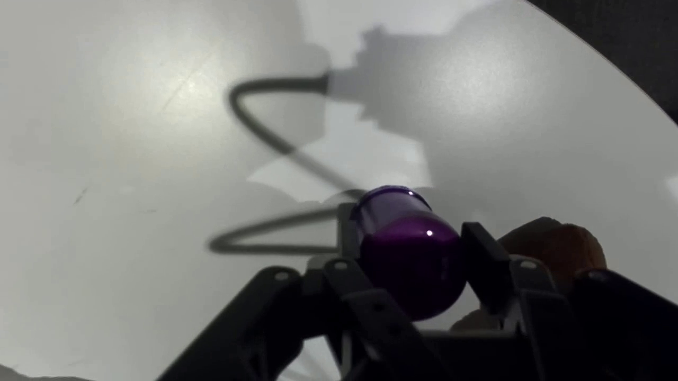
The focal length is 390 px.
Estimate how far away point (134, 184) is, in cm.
19.4
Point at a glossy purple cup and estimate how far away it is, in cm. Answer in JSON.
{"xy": [410, 269], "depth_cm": 15.2}
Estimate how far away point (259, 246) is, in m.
0.207
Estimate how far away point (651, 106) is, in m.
0.177
